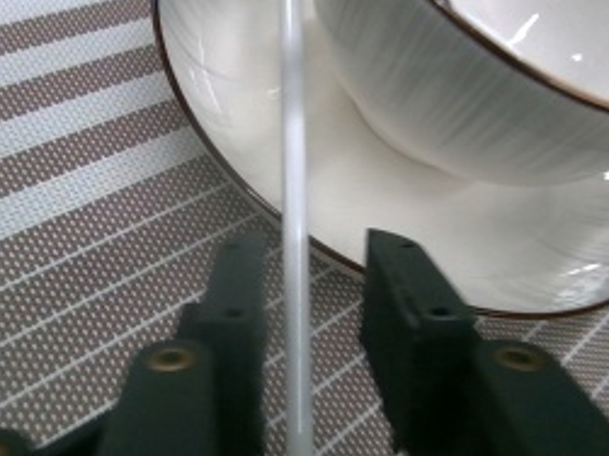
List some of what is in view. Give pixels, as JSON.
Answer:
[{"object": "bowl", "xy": [527, 61]}, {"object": "spoon handle", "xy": [292, 134]}]

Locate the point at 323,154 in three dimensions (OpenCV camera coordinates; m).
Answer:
(0.006, -0.023, 0.167)

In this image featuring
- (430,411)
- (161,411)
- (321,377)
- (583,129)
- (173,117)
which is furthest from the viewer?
(173,117)

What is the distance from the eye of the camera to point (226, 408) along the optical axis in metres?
0.073

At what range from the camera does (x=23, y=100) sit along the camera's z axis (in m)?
0.148

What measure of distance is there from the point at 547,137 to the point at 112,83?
0.123 m

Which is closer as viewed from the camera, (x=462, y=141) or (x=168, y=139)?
(x=462, y=141)

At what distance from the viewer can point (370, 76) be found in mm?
130

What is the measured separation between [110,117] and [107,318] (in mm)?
63

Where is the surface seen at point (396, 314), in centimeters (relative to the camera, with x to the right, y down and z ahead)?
(1.4, 1.3, 8.2)

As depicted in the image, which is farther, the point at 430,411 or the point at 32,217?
the point at 32,217

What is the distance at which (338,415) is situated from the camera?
0.451ft

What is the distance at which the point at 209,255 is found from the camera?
0.146 meters

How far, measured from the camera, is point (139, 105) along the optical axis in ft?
0.529

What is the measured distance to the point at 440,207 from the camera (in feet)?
0.569

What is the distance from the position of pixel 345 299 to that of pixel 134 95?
0.297 ft

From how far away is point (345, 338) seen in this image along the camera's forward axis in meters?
0.149

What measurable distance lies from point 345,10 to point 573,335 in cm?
12.8
